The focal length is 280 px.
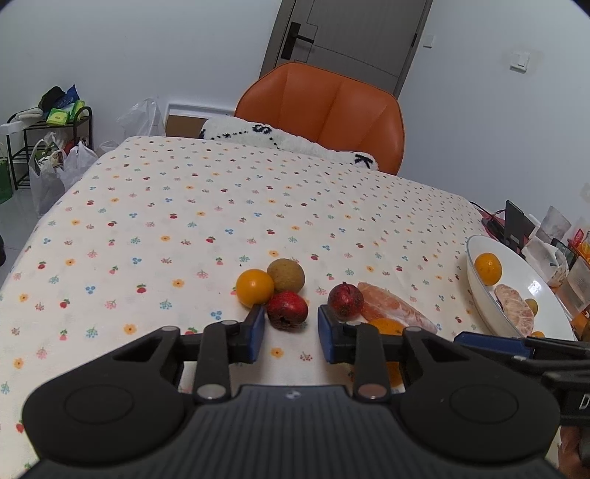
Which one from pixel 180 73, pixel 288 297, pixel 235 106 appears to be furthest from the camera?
pixel 235 106

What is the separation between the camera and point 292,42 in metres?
1.215

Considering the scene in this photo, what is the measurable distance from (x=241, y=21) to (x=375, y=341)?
162.9 centimetres

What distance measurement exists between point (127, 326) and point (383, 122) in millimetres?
738

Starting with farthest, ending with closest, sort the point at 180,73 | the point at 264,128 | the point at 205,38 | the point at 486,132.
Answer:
1. the point at 180,73
2. the point at 205,38
3. the point at 486,132
4. the point at 264,128

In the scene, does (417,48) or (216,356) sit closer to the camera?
(216,356)

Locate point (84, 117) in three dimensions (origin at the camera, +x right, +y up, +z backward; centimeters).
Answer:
(-119.4, 74.2, -110.5)

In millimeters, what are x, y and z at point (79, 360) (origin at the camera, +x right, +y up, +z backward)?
(-117, -62, -107)

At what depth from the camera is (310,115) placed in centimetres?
72.6

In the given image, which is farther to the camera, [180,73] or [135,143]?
[180,73]

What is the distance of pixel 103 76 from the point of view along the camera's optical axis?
1067mm

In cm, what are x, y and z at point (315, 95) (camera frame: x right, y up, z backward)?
(6.5, 43.4, -70.2)

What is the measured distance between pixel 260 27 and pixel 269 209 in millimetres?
1450

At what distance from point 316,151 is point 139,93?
4.133 feet

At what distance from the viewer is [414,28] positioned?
3.928 feet

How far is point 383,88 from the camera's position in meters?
1.474

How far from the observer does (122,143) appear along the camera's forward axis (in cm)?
31.8

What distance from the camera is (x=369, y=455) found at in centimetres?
3.9

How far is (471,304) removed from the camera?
243 mm

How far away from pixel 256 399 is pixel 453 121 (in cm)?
147.4

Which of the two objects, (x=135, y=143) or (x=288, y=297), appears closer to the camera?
(x=288, y=297)

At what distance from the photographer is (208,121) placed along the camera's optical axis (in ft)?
2.152

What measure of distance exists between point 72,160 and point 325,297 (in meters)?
1.342
